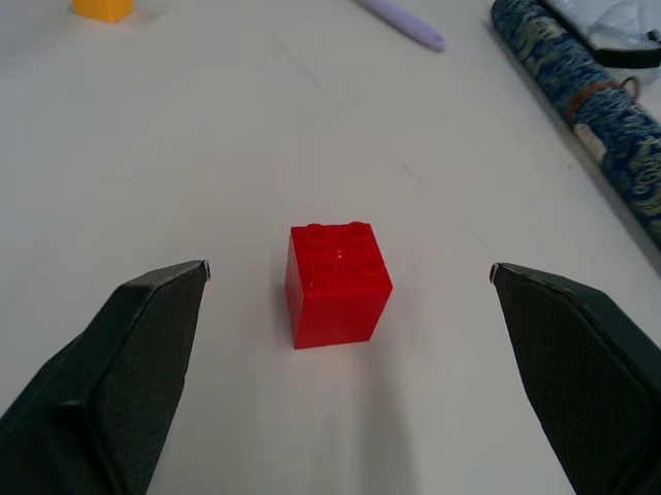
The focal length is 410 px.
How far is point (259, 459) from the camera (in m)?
0.13
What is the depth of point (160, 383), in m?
0.07
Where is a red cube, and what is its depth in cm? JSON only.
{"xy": [339, 284], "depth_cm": 13.8}
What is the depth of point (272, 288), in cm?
17.9
